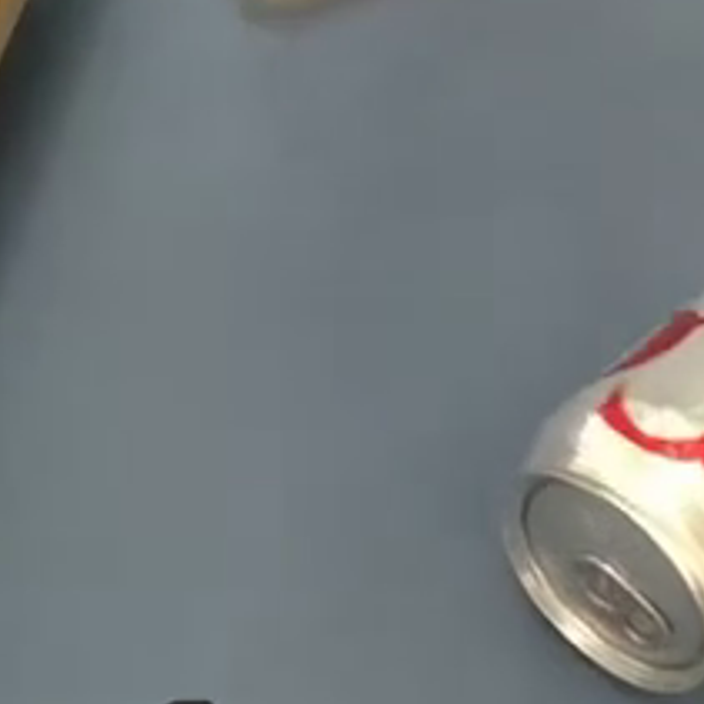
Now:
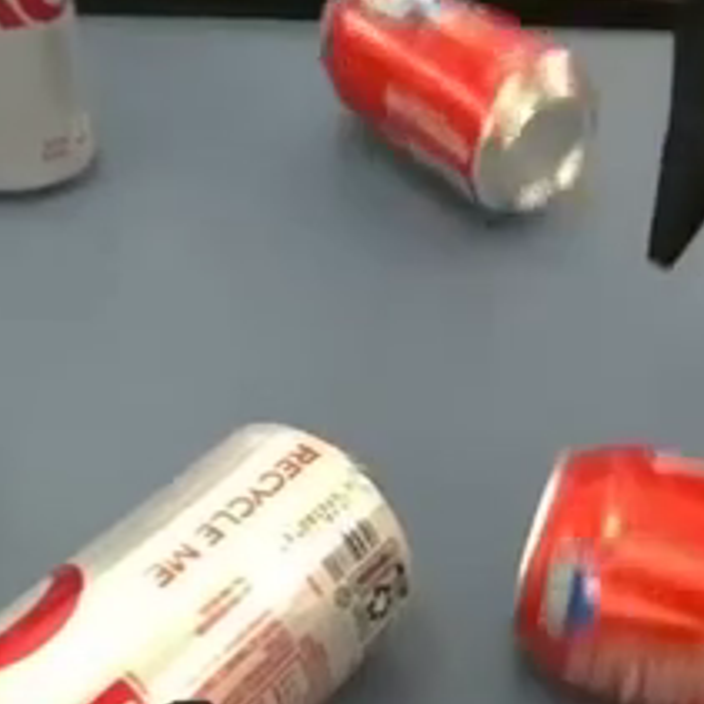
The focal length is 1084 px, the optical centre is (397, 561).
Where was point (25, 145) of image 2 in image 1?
out of view
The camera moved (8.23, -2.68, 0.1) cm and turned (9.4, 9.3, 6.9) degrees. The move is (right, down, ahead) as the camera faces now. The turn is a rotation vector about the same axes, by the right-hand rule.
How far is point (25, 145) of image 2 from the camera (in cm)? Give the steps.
Match in image 1: out of view, so can't triangulate
Estimated depth ≈ 41.9 cm
